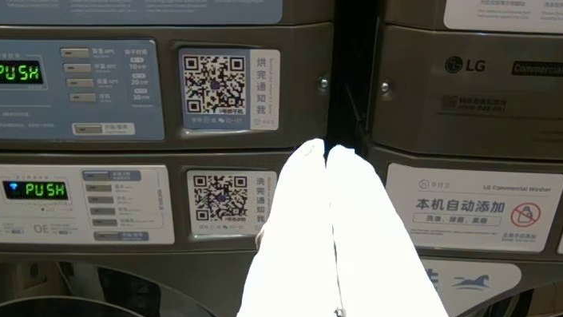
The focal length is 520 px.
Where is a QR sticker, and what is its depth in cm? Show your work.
Pixel: (211, 73)
Edges: (183, 84), (246, 85)
Size in the image = √((246 − 183)² + (85 − 84)²) = 63 px
Actual size ≈ 6.3 cm
Depth = focal length × actual size ÷ size in the image = 520 × 6.3 ÷ 63 = 52.0 cm
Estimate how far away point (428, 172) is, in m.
0.58
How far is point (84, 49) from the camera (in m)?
0.51
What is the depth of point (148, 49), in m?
0.51
